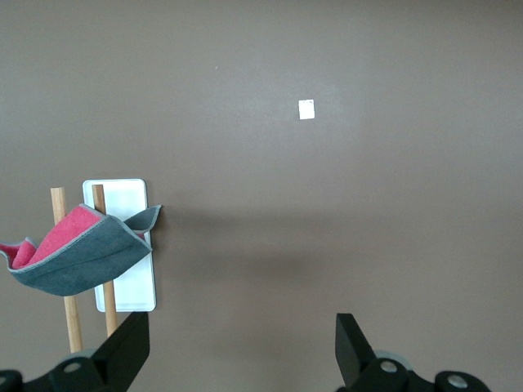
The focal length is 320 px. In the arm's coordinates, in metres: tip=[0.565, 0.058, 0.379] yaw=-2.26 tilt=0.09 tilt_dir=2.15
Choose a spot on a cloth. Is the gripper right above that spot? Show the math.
Cloth: pixel (91, 247)
Spot straight below the gripper: (264, 196)
Gap right in the picture ≈ -0.224 m
Gap up in the picture ≈ -0.041 m
Picture right, in the arm's axes = (cos(yaw), sin(yaw)) = (cos(-2.26), sin(-2.26)) = (-0.636, -0.772)
Picture up, in the arm's axes = (-sin(yaw), cos(yaw)) = (0.772, -0.636)
Move = gap right * picture right + gap up * picture up = -0.224 * (-0.636, -0.772) + (-0.041) * (0.772, -0.636) = (0.111, 0.199) m
New position = tip + move = (0.565, 0.058) + (0.111, 0.199) = (0.676, 0.257) m
Length of the move = sqrt(0.111^2 + 0.199^2) = 0.228 m
Lined up (within 0.02 m)? 0.228 >= 0.02, so no
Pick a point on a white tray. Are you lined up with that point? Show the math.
White tray: pixel (126, 196)
Spot straight below the gripper: (264, 196)
Gap right in the picture ≈ -0.239 m
Gap up in the picture ≈ 0.004 m
Picture right, in the arm's axes = (cos(yaw), sin(yaw)) = (cos(-2.26), sin(-2.26)) = (-0.636, -0.772)
Picture up, in the arm's axes = (-sin(yaw), cos(yaw)) = (0.772, -0.636)
Move = gap right * picture right + gap up * picture up = -0.239 * (-0.636, -0.772) + 0.004 * (0.772, -0.636) = (0.155, 0.182) m
New position = tip + move = (0.565, 0.058) + (0.155, 0.182) = (0.720, 0.240) m
Length of the move = sqrt(0.155^2 + 0.182^2) = 0.239 m
Lined up (within 0.02 m)? 0.239 >= 0.02, so no
